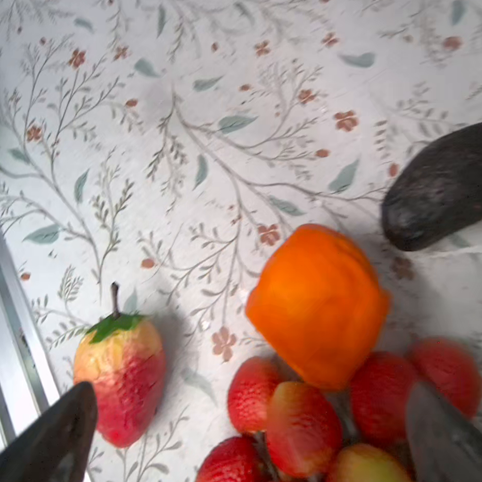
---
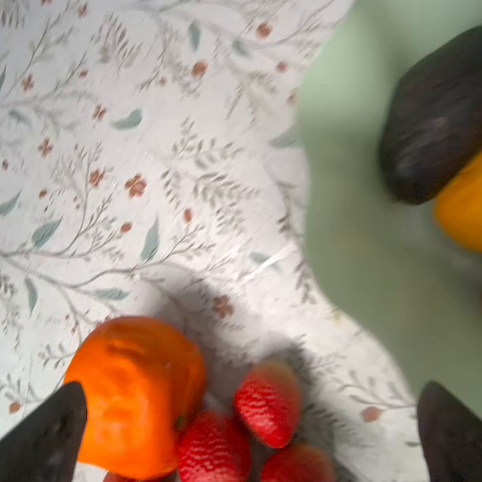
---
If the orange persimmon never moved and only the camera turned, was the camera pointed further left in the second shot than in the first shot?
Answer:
no
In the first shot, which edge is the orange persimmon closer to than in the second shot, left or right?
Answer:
right
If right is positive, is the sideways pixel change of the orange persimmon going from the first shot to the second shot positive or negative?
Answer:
negative
